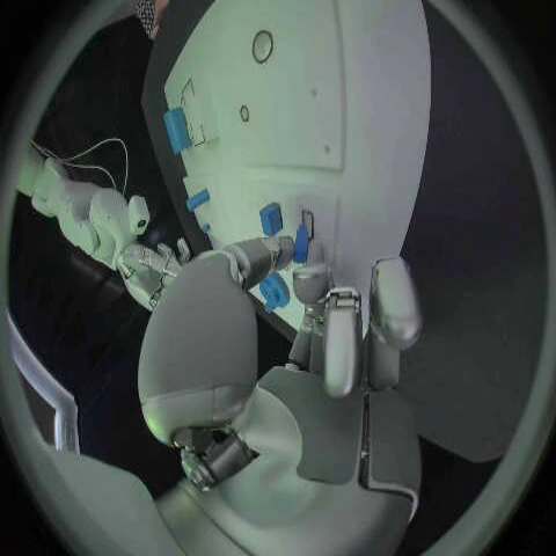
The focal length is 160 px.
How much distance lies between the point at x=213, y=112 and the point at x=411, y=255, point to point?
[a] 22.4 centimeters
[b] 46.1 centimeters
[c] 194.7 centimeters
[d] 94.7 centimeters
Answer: a
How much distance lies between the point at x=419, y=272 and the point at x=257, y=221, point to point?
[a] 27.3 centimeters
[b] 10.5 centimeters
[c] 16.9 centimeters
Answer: c
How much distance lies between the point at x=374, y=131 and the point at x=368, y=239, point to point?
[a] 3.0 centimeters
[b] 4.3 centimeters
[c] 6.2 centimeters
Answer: c
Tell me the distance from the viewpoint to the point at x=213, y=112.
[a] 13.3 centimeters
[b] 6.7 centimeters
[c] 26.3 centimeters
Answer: a
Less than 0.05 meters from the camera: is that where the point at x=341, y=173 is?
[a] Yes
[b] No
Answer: b
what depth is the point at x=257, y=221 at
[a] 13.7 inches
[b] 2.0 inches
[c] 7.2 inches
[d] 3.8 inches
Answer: c
